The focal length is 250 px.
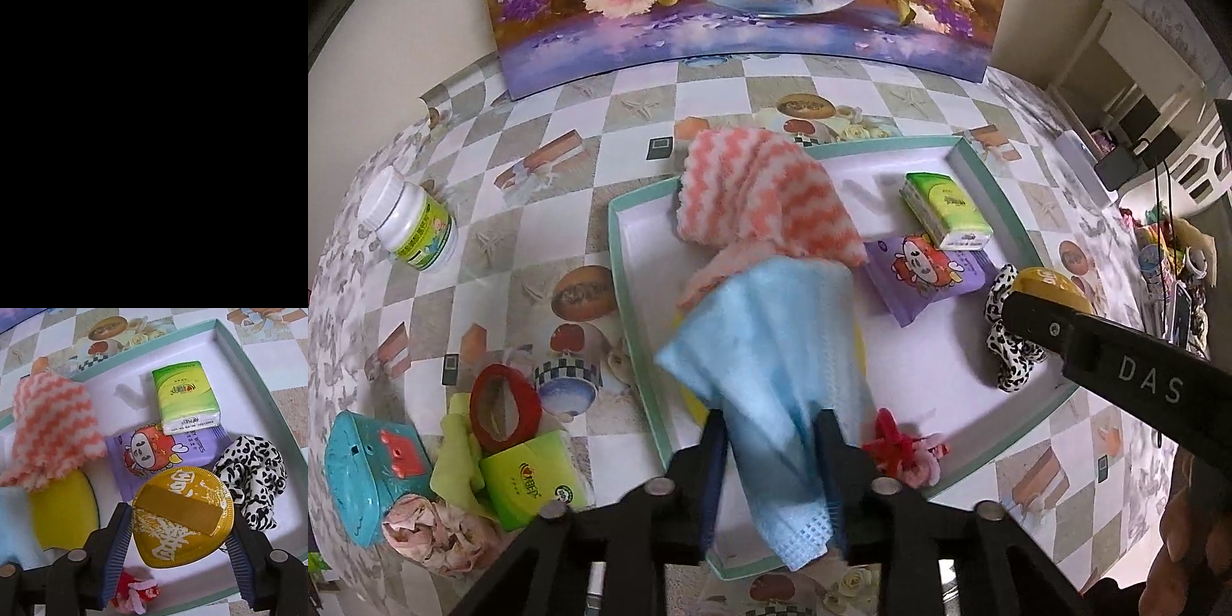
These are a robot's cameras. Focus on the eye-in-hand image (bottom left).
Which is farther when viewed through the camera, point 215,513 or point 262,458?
point 262,458

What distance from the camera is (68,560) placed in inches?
3.06

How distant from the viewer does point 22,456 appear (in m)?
0.18

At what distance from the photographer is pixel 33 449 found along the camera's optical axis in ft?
0.62

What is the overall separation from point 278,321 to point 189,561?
0.27 m

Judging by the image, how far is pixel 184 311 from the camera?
0.25 meters

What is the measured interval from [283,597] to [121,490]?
6.40 inches

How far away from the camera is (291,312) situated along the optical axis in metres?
0.22

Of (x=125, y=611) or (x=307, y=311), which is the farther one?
(x=307, y=311)

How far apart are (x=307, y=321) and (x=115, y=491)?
11.51 inches

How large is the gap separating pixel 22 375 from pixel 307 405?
358 millimetres

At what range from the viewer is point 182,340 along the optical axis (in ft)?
0.75

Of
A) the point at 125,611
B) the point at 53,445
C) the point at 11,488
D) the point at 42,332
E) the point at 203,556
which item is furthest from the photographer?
the point at 42,332

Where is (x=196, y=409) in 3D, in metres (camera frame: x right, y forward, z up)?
(0.033, 0.183, 0.040)

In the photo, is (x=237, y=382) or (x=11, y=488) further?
(x=237, y=382)

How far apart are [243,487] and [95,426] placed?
0.14 meters

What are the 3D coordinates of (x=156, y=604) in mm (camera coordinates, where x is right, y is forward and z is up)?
(0, 190, -125)

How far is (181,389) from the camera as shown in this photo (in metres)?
0.19

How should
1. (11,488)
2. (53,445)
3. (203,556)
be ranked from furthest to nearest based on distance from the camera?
(53,445) > (11,488) > (203,556)

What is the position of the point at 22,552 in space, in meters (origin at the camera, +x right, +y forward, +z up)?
(-0.093, 0.148, -0.065)

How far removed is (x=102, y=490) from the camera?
0.743 feet

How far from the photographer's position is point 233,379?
22.0 centimetres

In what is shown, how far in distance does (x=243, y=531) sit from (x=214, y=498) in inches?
0.82
